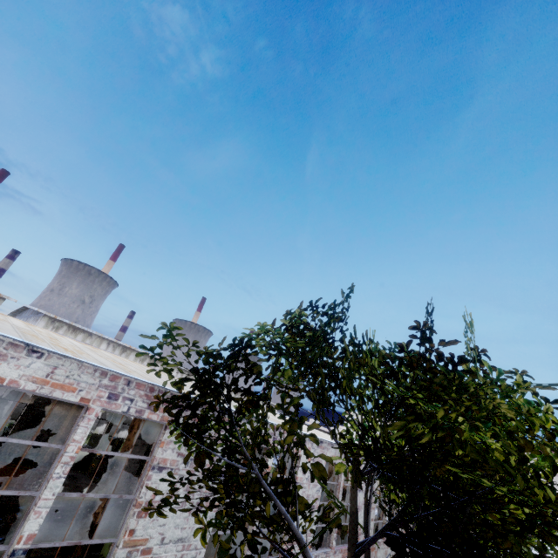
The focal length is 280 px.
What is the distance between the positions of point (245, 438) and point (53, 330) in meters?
24.8

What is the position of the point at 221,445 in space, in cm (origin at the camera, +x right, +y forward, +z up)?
(-116, 557, -332)

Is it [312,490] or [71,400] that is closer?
[71,400]

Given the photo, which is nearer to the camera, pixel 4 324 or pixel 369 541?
pixel 369 541

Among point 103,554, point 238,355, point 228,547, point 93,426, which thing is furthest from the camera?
point 93,426

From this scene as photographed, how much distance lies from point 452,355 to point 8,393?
2886 cm

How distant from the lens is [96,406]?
5.91 m

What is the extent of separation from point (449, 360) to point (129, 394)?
6.53m

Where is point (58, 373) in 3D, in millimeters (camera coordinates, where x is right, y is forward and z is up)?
(-4337, 5496, -1864)

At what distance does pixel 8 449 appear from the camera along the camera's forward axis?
1339 cm

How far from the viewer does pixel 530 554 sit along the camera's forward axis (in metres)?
3.38

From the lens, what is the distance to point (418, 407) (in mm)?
3857

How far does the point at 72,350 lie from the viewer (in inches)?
262

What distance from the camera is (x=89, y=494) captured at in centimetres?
576

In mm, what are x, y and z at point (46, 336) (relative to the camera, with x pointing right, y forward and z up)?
(-6194, 7438, -1546)

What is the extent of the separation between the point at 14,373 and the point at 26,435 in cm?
1336

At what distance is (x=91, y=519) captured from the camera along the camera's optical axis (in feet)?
27.7

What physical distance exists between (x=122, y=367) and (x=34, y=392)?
2.31m

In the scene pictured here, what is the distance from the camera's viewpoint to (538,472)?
323 centimetres

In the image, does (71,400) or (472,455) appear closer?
(472,455)

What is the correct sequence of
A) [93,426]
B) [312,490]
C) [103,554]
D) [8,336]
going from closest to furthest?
[8,336], [103,554], [312,490], [93,426]

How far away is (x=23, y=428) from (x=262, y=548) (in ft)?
54.0

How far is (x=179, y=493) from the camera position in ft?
23.2
